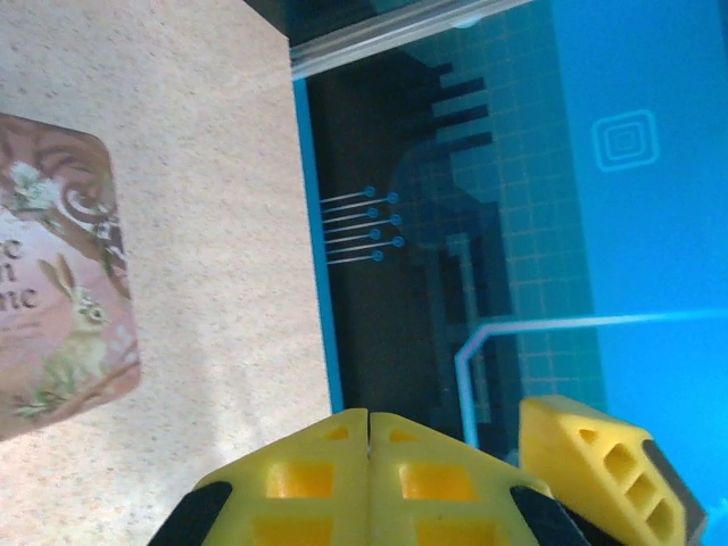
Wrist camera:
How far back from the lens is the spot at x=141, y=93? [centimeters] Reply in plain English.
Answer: In camera coordinates, the spot at x=141, y=93 has a depth of 44.4 cm.
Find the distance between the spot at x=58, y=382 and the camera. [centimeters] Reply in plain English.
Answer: The spot at x=58, y=382 lies at roughly 25.4 cm from the camera.
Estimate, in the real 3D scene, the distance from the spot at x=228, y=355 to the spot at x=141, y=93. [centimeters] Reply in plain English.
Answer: Taking depth into account, the spot at x=228, y=355 and the spot at x=141, y=93 are 29.3 cm apart.
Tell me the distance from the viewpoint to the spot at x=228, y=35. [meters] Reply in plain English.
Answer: Along the camera's viewing axis, the spot at x=228, y=35 is 0.589 m out.
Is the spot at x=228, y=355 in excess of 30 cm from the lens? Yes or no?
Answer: Yes
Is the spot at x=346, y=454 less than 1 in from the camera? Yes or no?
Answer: No
